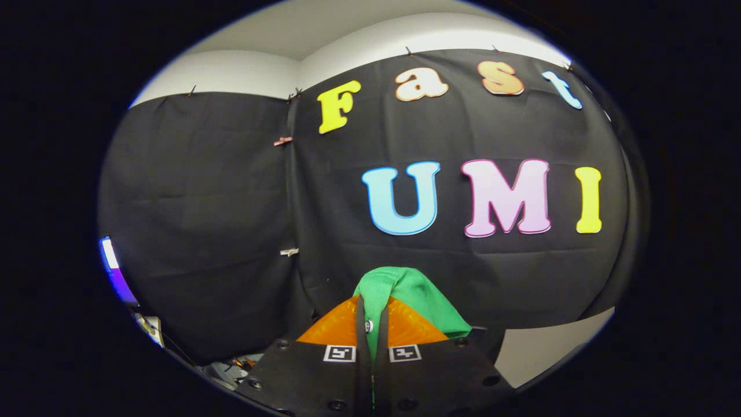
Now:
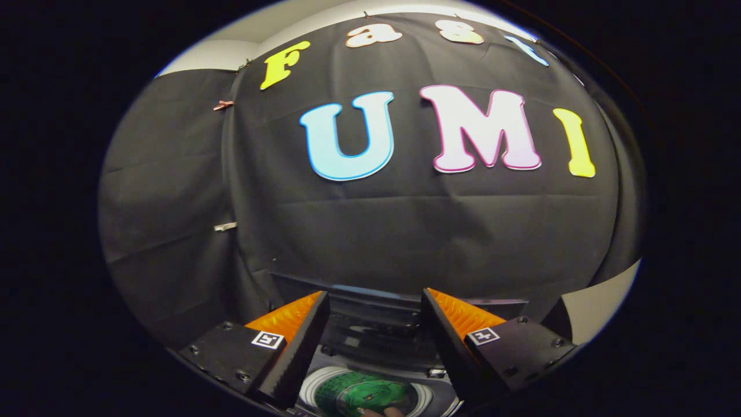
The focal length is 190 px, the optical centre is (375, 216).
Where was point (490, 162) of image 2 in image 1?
[507, 229]
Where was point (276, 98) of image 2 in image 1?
[336, 146]
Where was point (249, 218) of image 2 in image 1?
[311, 248]
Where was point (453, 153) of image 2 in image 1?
[480, 222]
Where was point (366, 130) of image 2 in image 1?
[417, 196]
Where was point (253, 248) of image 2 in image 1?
[311, 270]
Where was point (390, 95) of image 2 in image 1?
[437, 166]
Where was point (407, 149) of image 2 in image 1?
[447, 215]
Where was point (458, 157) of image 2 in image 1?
[483, 226]
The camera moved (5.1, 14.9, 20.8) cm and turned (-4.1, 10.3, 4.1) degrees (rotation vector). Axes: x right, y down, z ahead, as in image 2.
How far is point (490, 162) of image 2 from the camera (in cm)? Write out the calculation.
In image 1: (507, 229)
Lens distortion: too large to triangulate
Depth ≈ 43.0 cm
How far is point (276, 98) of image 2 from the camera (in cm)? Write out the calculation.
In image 1: (336, 146)
Lens distortion: too large to triangulate
Depth ≈ 55.5 cm
